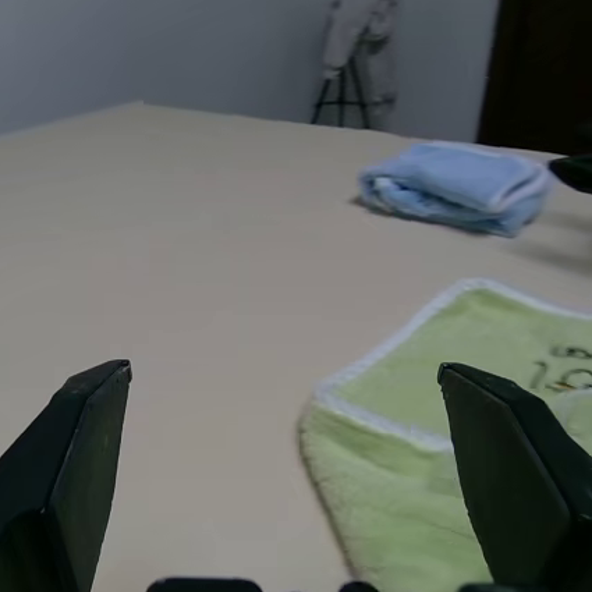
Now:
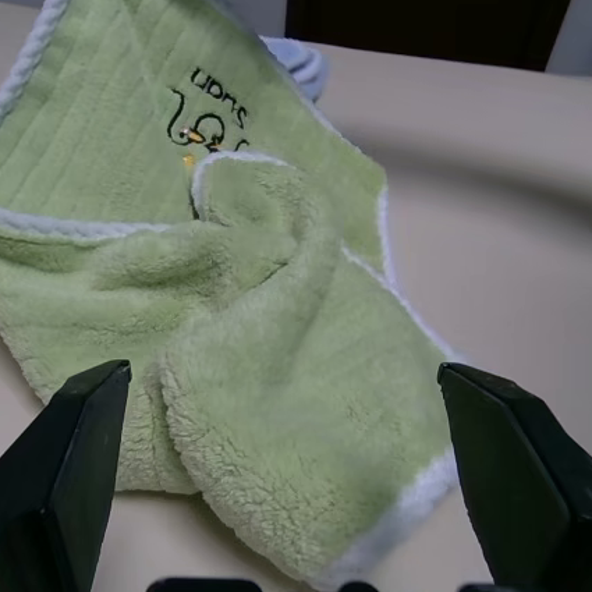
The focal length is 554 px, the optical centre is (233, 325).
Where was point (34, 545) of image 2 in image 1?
on the gripper
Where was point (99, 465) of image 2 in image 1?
on the gripper
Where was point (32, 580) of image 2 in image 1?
on the gripper
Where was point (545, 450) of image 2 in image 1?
on the gripper
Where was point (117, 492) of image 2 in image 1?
out of view
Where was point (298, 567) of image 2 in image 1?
out of view
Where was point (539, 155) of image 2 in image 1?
out of view
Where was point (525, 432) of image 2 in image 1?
on the gripper
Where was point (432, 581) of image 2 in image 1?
out of view
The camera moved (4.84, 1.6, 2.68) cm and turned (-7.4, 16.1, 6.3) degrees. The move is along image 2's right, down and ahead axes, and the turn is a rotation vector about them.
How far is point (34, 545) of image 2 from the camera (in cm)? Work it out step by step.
In image 1: it moves with the camera, so can't triangulate
Depth ~ 7.8 cm
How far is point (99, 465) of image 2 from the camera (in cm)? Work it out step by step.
In image 1: it moves with the camera, so can't triangulate
Depth ~ 10.0 cm
